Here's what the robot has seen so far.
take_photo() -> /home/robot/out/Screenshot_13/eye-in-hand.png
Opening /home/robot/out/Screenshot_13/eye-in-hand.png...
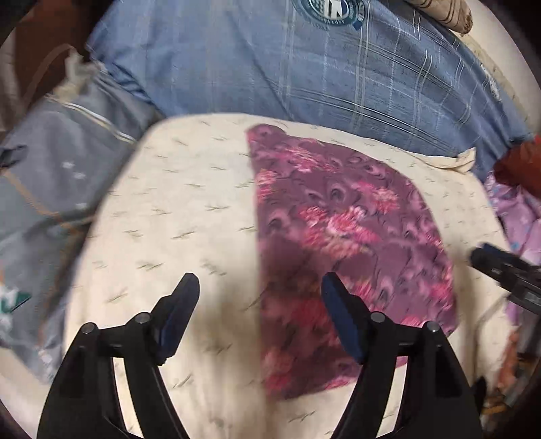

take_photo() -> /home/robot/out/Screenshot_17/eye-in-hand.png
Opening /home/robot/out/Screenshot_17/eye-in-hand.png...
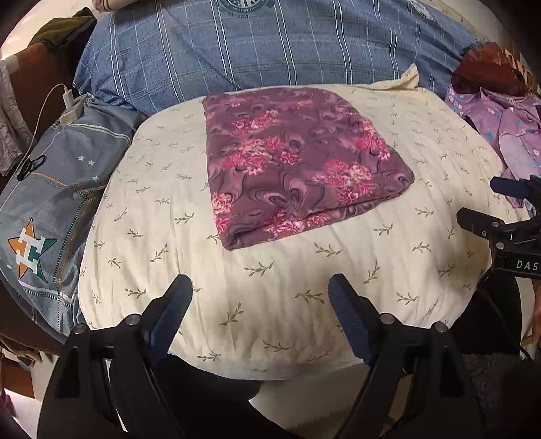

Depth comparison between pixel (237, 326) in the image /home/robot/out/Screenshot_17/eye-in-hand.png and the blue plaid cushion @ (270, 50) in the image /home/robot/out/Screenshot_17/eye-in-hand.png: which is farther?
The blue plaid cushion @ (270, 50) in the image /home/robot/out/Screenshot_17/eye-in-hand.png
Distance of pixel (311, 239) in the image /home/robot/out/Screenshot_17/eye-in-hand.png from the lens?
18.4 cm
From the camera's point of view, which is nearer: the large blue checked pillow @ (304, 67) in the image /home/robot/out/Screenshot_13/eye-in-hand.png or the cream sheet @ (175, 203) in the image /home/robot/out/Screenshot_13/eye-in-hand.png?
The cream sheet
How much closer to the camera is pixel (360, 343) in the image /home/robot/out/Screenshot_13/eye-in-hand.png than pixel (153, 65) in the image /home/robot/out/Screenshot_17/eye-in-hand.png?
27.2 cm
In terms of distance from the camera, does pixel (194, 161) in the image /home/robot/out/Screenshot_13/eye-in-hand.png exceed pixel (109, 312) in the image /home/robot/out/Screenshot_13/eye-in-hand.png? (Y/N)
Y
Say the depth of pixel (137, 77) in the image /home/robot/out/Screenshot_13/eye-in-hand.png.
26.2 cm
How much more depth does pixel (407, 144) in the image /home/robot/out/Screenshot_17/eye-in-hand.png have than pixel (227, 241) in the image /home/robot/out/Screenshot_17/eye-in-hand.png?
6.7 cm
